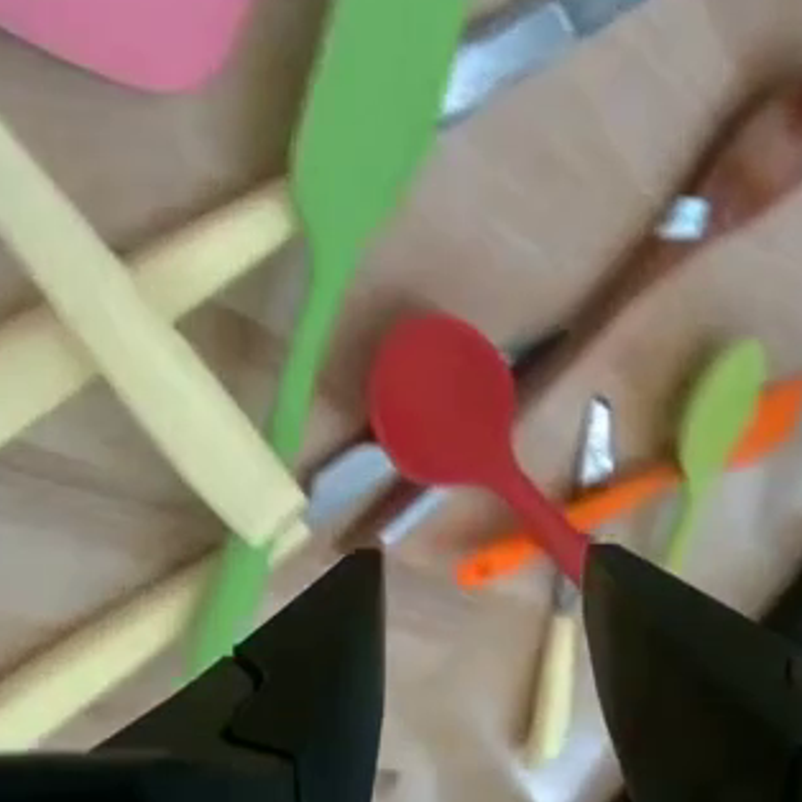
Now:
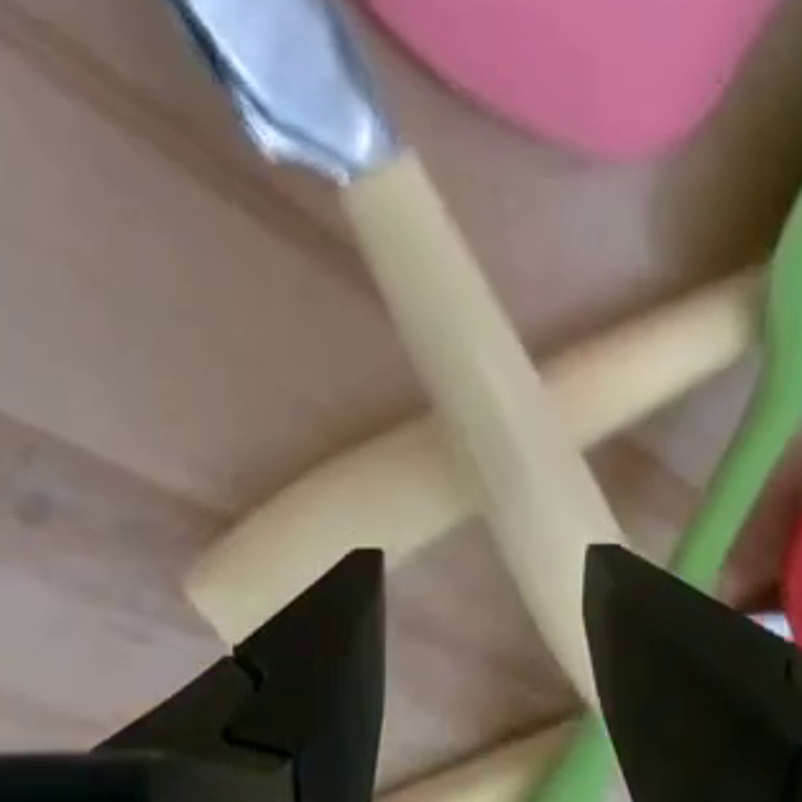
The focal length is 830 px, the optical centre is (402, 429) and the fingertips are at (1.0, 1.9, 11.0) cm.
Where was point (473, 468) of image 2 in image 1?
[89, 348]
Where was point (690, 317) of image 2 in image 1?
[252, 210]
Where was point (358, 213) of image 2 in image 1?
out of view
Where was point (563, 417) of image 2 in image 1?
[155, 298]
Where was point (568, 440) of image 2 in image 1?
[162, 317]
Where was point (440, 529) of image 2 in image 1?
[70, 393]
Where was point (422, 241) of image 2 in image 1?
out of view
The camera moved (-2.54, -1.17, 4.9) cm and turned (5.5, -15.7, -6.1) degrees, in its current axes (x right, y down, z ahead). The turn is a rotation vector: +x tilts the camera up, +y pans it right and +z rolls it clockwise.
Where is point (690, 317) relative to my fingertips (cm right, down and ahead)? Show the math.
In image 1: (252, 210)
Lens distortion: small
Corrected for the turn = (252, 210) rotated by (-5.5, 15.7, 6.1) degrees = (501, 293)
Shift in x = 501 - 690 = -189 px
Pixels from centre = 501 - 402 = 99 px
Depth = (focal length · move right - pixels from centre · move ahead) / shift = (830 · (-2.54) - 99 · 4.9) / (-189) = (-2108.2 - 485.1) / (-189) = -2593.3 / (-189) = 13.7 cm
Right of the camera = (x - centre x) · depth / focal length = (690 - 402) · 13.7 / 830 = 4.8 cm
Down from the camera = (y - centre y) · depth / focal length = (317 - 429) · 13.7 / 830 = -1.8 cm
From the fingertips = (right, down, depth) - fingertips = (4.8, -1.8, 13.7) - (1.0, 1.9, 11.0) = (3.8, -3.7, 2.7) cm
Is that point where the fingertips would close? no
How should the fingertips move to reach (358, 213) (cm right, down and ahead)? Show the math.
In image 1: out of view, so can't triangulate
Depth ≈ 9.9 cm
Right of the camera = (x - centre x) · depth / focal length = (358 - 402) · 9.9 / 830 = -0.5 cm
Down from the camera = (y - centre y) · depth / focal length = (213 - 429) · 9.9 / 830 = -2.6 cm
From the fingertips = (right, down, depth) - fingertips = (-0.5, -2.6, 9.9) - (1.0, 1.9, 11.0) = (-1.5, -4.5, -1.1) cm
Is that point where the fingertips would close? no
